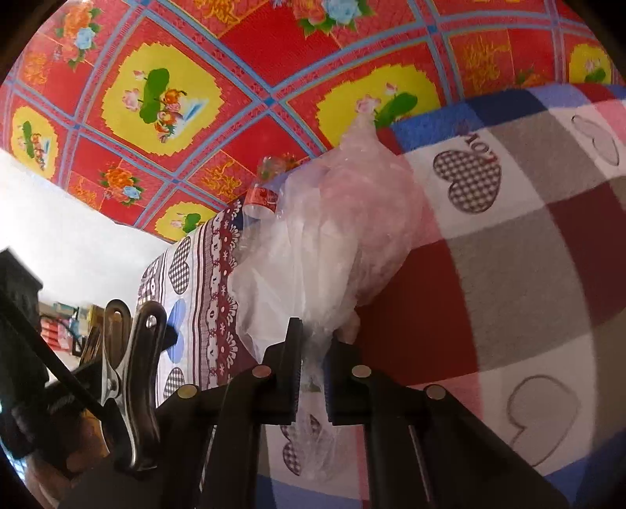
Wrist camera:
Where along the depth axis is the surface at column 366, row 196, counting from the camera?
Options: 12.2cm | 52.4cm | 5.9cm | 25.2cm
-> 12.2cm
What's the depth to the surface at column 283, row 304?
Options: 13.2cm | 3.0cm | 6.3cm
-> 13.2cm
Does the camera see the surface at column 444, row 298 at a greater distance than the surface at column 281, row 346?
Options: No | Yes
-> Yes
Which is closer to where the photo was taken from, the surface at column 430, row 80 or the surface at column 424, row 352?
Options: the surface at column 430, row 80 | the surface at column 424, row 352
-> the surface at column 424, row 352
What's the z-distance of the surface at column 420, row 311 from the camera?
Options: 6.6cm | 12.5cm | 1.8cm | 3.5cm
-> 12.5cm
